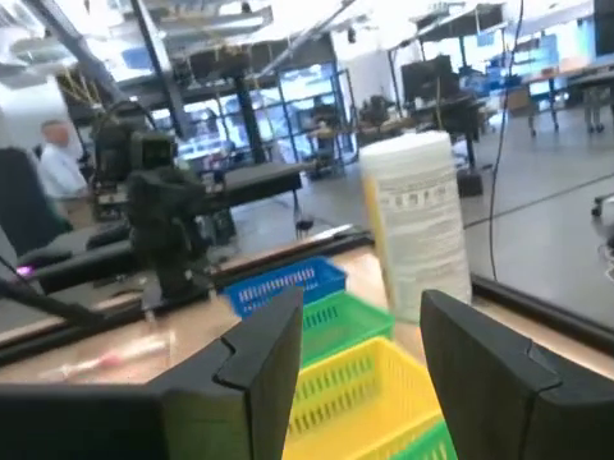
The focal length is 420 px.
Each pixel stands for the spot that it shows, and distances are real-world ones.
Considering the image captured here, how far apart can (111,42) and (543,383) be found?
5130 mm

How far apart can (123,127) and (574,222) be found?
10.302ft

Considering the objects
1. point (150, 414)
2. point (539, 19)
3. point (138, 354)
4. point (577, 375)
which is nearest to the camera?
point (150, 414)

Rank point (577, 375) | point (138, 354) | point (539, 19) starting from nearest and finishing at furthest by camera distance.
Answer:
point (577, 375)
point (138, 354)
point (539, 19)

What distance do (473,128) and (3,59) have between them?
5.303 m

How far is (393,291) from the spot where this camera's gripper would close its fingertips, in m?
0.405

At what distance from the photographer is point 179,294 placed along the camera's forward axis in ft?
2.376

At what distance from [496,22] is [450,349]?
589.1 centimetres

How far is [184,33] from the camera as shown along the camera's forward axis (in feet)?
15.812

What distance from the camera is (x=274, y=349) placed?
0.073 meters

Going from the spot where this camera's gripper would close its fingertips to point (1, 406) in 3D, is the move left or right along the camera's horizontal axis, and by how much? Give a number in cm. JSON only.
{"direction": "left", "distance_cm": 4.2}

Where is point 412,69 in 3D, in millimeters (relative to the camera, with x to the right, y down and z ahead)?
(1205, -1825, 4638)

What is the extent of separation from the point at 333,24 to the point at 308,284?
5.296 metres

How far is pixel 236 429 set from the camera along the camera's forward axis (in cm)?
5.5

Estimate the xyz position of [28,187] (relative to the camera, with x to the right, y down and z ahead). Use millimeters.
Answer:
(-3261, -503, 5016)

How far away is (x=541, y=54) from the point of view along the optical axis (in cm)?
485.7

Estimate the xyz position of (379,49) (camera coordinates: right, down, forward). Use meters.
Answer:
(0.931, -2.318, 5.248)

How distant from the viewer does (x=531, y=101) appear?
5.376 meters

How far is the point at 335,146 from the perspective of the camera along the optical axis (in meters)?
5.402

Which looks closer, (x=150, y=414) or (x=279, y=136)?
(x=150, y=414)

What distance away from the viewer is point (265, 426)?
0.070m

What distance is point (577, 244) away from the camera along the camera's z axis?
2.501 metres

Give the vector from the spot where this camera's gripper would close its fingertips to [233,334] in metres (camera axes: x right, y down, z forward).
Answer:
(-0.030, 0.000, -0.032)

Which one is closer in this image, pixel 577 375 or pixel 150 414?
pixel 150 414

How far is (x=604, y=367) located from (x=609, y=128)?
254.53 inches

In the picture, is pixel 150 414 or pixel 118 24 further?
pixel 118 24

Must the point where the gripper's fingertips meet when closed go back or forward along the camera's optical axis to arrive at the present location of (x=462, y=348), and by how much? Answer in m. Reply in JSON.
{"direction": "back", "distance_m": 0.030}
